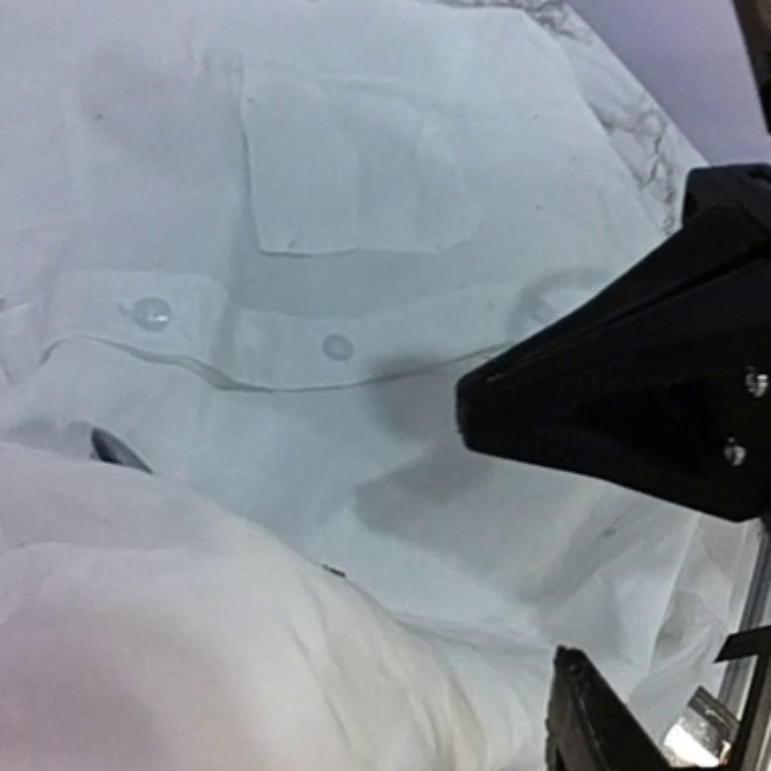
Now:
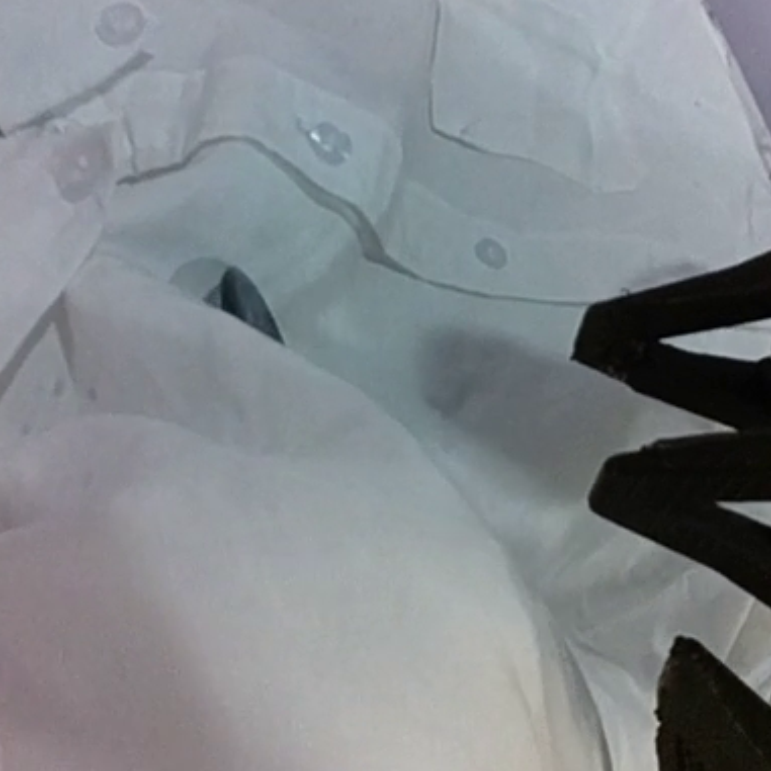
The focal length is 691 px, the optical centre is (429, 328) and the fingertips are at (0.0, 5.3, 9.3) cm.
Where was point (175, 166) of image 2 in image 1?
[31, 373]
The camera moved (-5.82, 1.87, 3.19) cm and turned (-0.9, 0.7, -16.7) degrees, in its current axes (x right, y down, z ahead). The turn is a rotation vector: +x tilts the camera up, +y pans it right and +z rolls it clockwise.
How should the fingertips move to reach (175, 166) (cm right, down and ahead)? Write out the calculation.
Same point in image 1: (31, 373)
Lens distortion: too large to triangulate
Estimated depth ≈ 15.0 cm
Right of the camera ≈ -5.9 cm
Down from the camera ≈ -3.8 cm
From the fingertips = (right, down, depth) - fingertips = (-5.9, -3.8, 15.0) - (0.0, 5.3, 9.3) = (-5.9, -9.1, 5.7) cm
Between the fingers? no
